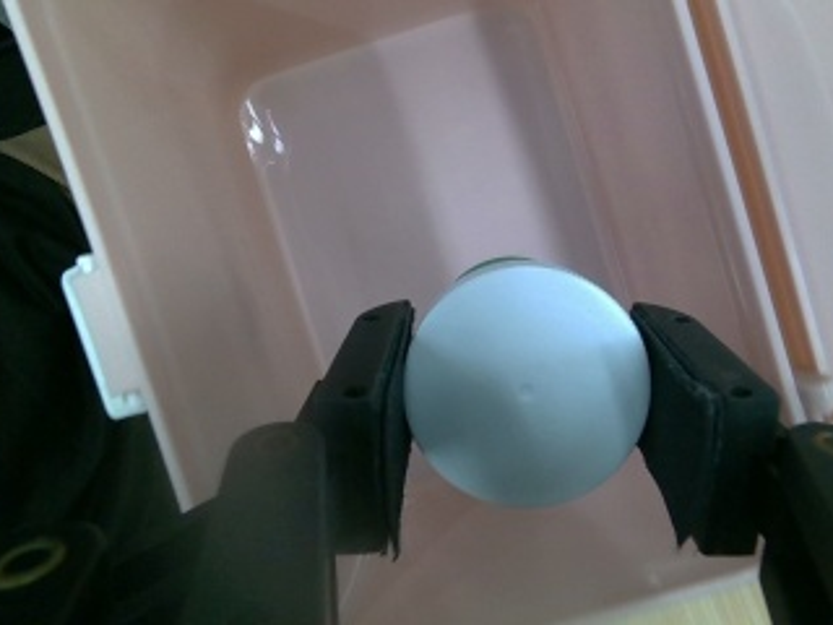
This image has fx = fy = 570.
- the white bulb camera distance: 0.087 meters
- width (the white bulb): 0.038 meters
